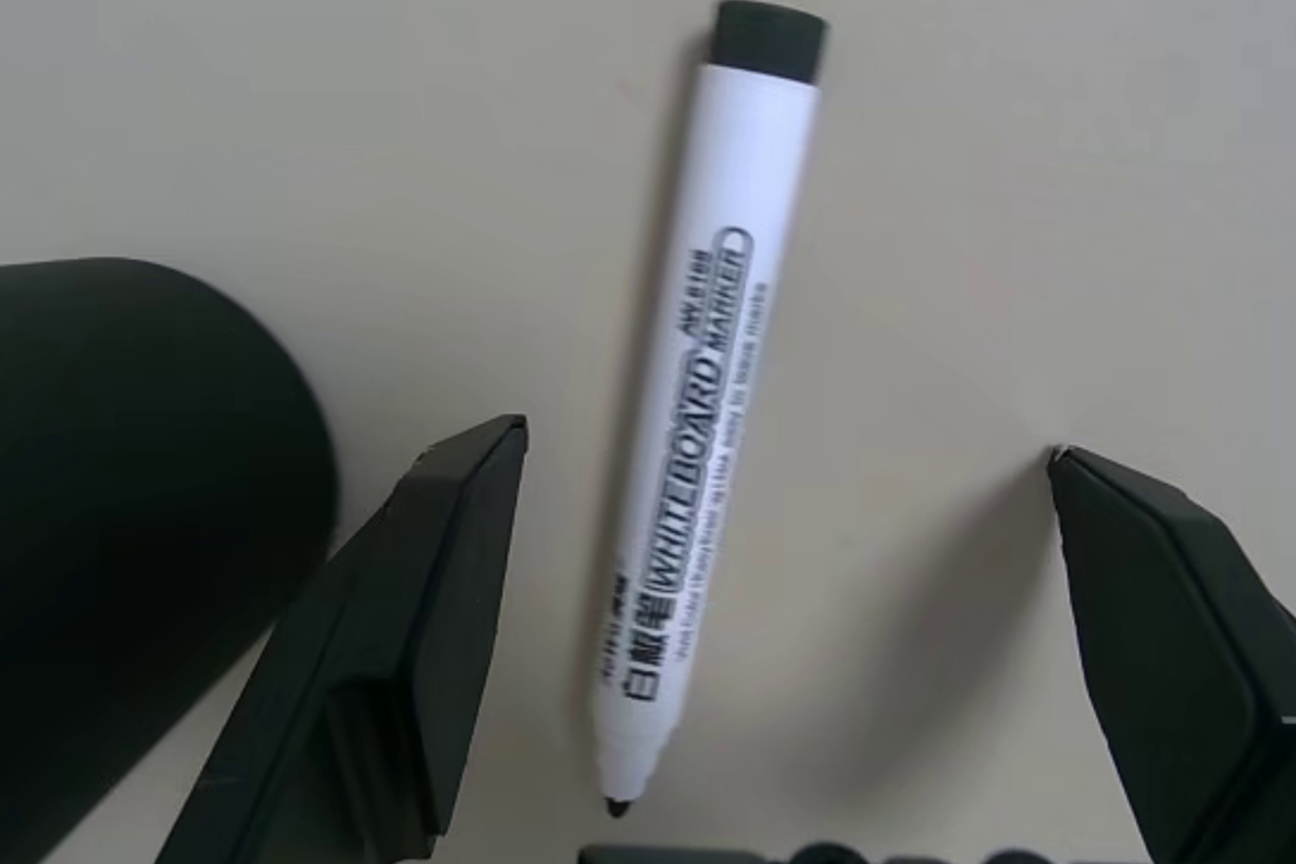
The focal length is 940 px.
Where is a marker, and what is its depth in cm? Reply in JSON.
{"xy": [694, 412], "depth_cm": 12.2}
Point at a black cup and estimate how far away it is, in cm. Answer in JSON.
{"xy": [91, 505], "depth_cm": 9.8}
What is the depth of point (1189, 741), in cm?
8.8
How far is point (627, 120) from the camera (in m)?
0.123
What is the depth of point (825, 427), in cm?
13.1
